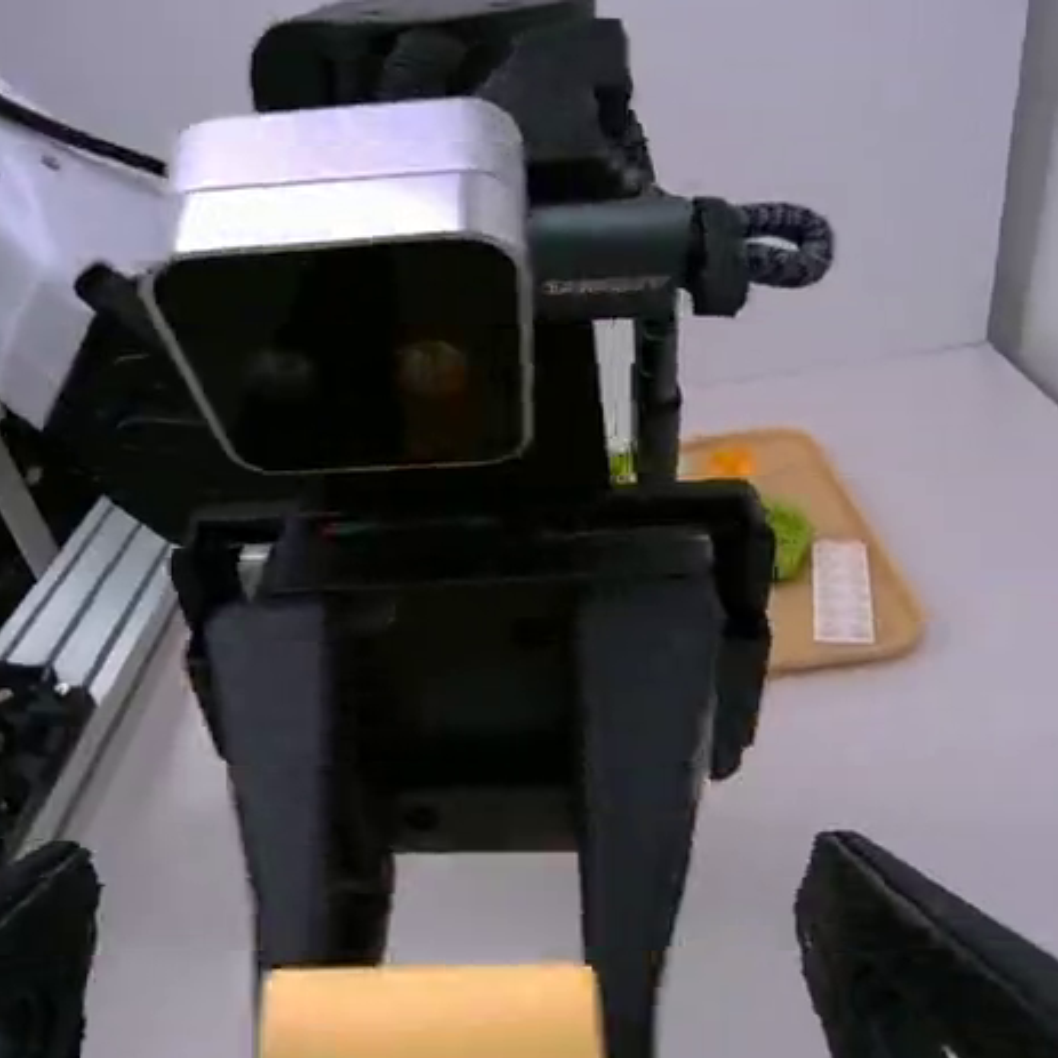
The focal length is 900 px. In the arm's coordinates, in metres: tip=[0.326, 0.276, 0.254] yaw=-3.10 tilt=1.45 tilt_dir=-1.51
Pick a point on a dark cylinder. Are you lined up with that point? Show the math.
Dark cylinder: at (604, 250)
Spot straight below the gripper: below the image
Offset right in the image ≈ 0.029 m
Offset up in the image ≈ 0.054 m
Image right, in the arm's axes = (cos(yaw), sin(yaw)) = (cos(-3.10), sin(-3.10)) = (-0.999, -0.042)
Image up, in the arm's axes = (-sin(yaw), cos(yaw)) = (0.042, -0.999)
Move = offset right × image right + offset up × image up = 0.029 × (-0.999, -0.042) + 0.054 × (0.042, -0.999) = (-0.027, -0.055) m
New position = tip + move = (0.326, 0.276) + (-0.027, -0.055) = (0.299, 0.221) m
Distance to move = √((-0.027)² + (-0.055)²) = 0.061 m
Lined up (within 0.02 m)? 0.061 ≥ 0.02, so no
